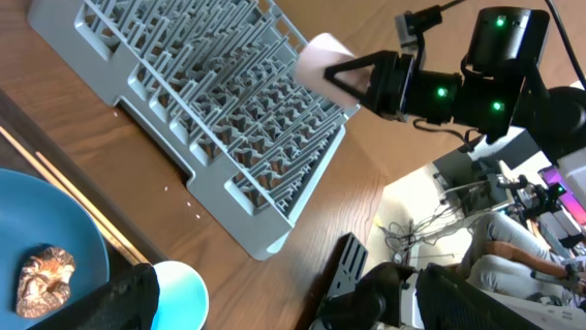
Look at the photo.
Operator: So how far away from us is point (424, 240) in this picture?
[A] 283.7 centimeters
[B] 2543.1 centimeters
[C] 1224.2 centimeters
[D] 589.3 centimeters
Robot: [A] 283.7 centimeters
Operator: which is nearer, point (193, 59) or point (381, 222)
[A] point (381, 222)
[B] point (193, 59)
Robot: [B] point (193, 59)
Operator: Can you measure point (424, 240) to point (282, 33)?
[A] 248.1 centimeters
[B] 141.5 centimeters
[C] 80.7 centimeters
Robot: [A] 248.1 centimeters
Operator: Which lies at the greater depth: point (282, 33) or point (296, 169)?
[A] point (282, 33)
[B] point (296, 169)
Robot: [A] point (282, 33)
Operator: How far from the camera would you say point (131, 173) is?
[A] 44.7 centimeters
[B] 75.4 centimeters
[C] 127.0 centimeters
Robot: [A] 44.7 centimeters
Operator: Report the depth value at point (435, 119).
[A] 37.8 centimeters
[B] 66.4 centimeters
[C] 204.6 centimeters
[D] 116.5 centimeters
Robot: [A] 37.8 centimeters
Operator: Say how far point (381, 222) is from point (296, 169).
[A] 217.4 centimeters
[B] 132.4 centimeters
Robot: [A] 217.4 centimeters
